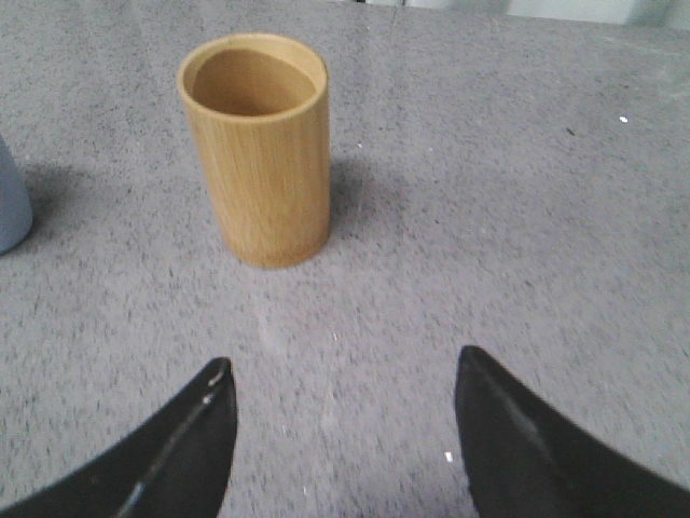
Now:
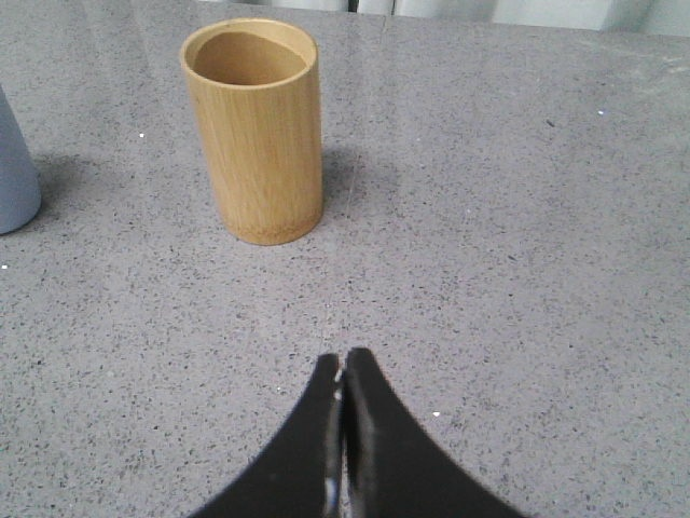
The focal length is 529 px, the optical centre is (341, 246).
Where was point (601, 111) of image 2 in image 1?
[624, 118]
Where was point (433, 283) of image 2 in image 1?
[446, 312]
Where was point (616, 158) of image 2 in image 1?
[639, 171]
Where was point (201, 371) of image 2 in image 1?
hidden
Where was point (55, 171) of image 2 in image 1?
[49, 183]
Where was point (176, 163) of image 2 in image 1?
[175, 175]
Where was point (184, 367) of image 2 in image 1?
hidden
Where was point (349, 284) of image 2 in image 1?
[358, 313]
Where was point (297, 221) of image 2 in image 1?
[302, 245]
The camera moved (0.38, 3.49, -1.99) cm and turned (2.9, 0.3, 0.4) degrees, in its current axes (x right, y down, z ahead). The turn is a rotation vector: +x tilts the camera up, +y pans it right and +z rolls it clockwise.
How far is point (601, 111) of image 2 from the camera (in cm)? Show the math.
In image 1: (624, 118)
Lens distortion: small
Corrected for the turn = (624, 118) rotated by (-2.9, -0.3, -0.4) degrees = (617, 144)
Parallax in y = 144 - 111 = 33 px
Pixels from centre = 144 - 246 = -102 px
Depth = (focal length * move down - pixels from centre * move ahead) / parallax = (529 * 3.49 - (-102) * (-1.99)) / 33 = (1846.21 - 202.98) / 33 = 1643.23 / 33 = 49.8 cm
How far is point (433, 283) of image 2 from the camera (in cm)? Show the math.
In image 1: (446, 312)
Lens distortion: small
Corrected for the turn = (446, 312) rotated by (-2.9, -0.3, -0.4) degrees = (444, 339)
Parallax in y = 339 - 283 = 56 px
Pixels from centre = 339 - 246 = 93 px
Depth = (focal length * move down - pixels from centre * move ahead) / parallax = (529 * 3.49 - 93 * (-1.99)) / 56 = (1846.21 - (-185.07)) / 56 = 2031.28 / 56 = 36.3 cm
